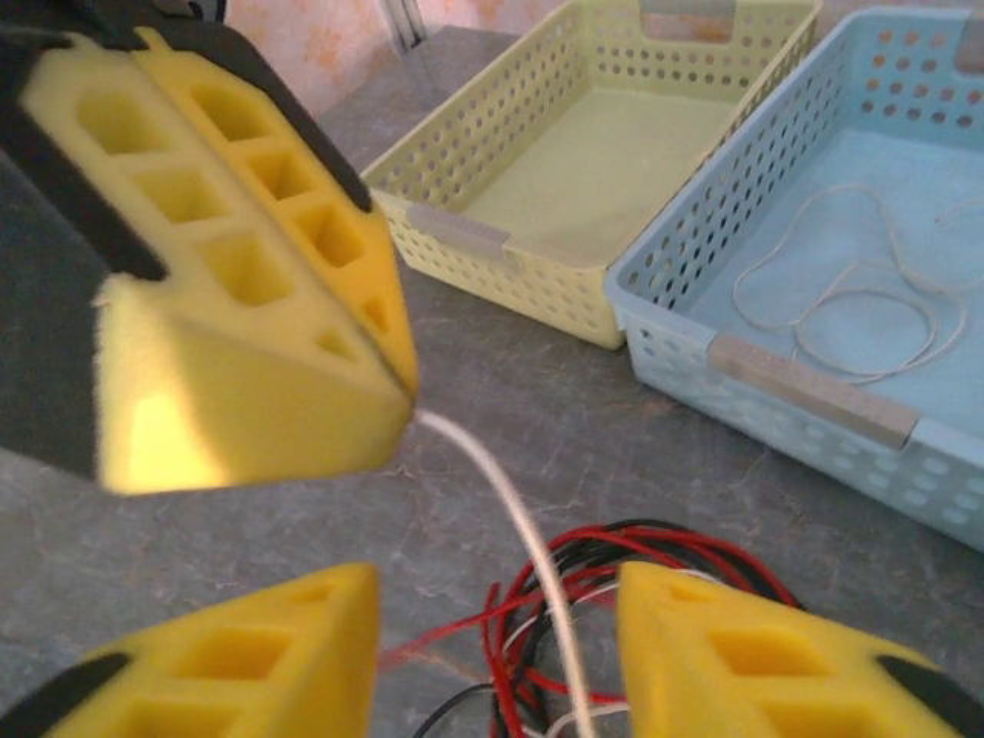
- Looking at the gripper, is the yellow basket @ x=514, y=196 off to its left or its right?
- right
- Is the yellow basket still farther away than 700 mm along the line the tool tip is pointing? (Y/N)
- N
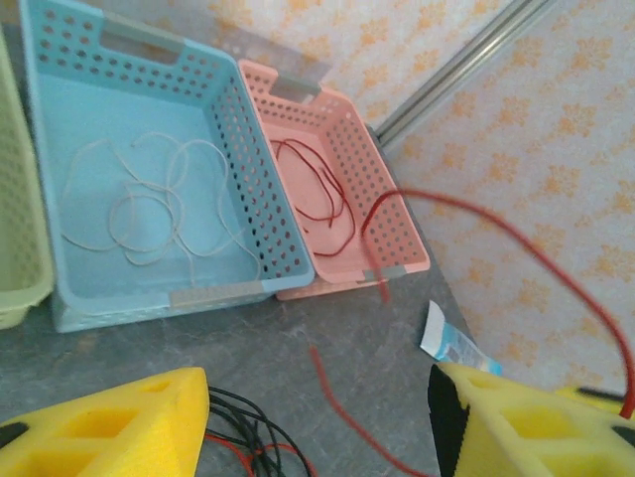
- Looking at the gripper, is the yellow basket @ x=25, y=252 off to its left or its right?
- left
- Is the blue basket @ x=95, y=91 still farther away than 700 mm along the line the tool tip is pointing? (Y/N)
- N
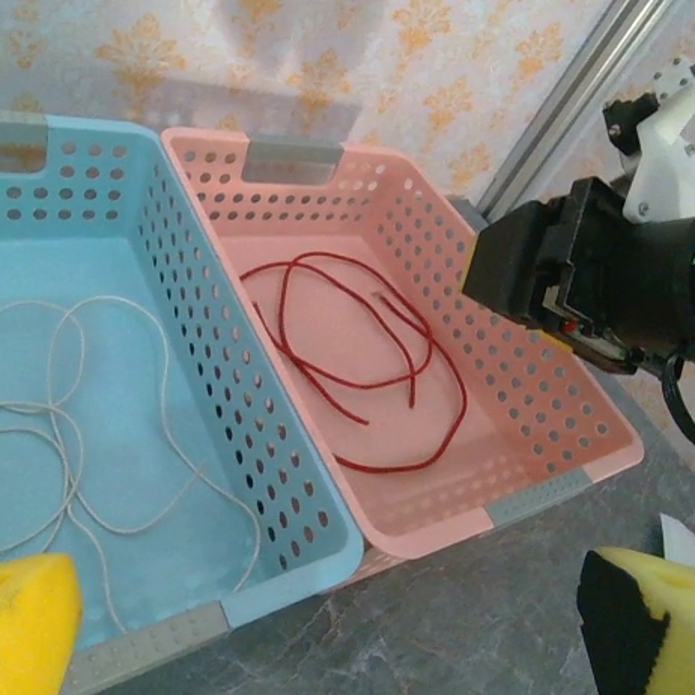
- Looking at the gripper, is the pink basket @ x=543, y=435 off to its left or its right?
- right
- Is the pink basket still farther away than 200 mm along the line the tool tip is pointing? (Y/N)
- Y
